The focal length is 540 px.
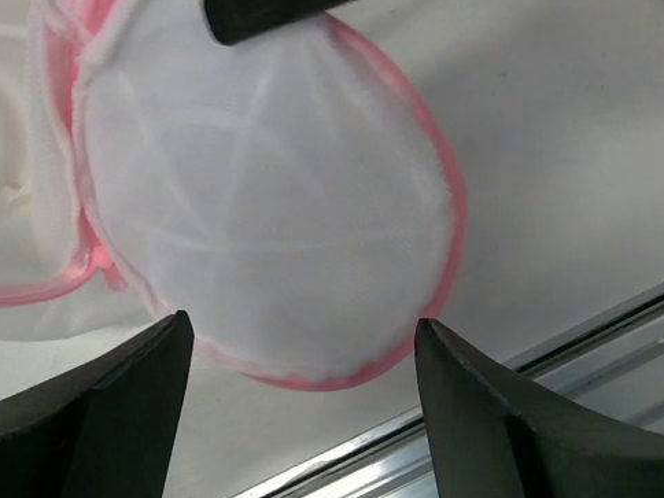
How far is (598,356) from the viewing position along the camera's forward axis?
28.2cm

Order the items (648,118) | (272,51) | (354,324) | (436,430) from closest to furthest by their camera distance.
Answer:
(436,430), (272,51), (354,324), (648,118)

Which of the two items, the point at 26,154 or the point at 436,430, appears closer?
the point at 436,430

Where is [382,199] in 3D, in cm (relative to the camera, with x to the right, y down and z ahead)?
(1.4, -1.4, 15.6)

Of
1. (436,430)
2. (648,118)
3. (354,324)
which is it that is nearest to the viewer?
(436,430)

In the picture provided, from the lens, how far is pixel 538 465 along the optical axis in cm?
6.6

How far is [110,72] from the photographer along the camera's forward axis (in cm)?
18.0

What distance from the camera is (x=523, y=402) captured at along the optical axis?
87 millimetres

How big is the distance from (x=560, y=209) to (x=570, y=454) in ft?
0.819

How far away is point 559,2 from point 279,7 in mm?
215

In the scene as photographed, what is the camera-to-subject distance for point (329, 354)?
0.180 meters

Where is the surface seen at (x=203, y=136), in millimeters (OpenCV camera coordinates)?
(-41, -36, 171)

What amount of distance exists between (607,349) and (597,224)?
0.066 m

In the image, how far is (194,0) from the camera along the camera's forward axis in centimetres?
15.7

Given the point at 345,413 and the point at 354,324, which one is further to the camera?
the point at 345,413

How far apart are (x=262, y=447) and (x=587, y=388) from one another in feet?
0.580

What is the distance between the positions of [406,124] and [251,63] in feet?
0.157

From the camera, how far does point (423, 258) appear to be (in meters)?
0.158

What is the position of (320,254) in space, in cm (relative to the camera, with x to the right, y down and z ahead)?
(-0.4, 0.2, 16.9)

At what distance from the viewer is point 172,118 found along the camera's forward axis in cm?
17.4

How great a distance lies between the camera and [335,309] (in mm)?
174

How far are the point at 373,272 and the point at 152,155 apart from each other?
0.085 meters

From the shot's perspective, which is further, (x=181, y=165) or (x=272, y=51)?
(x=181, y=165)
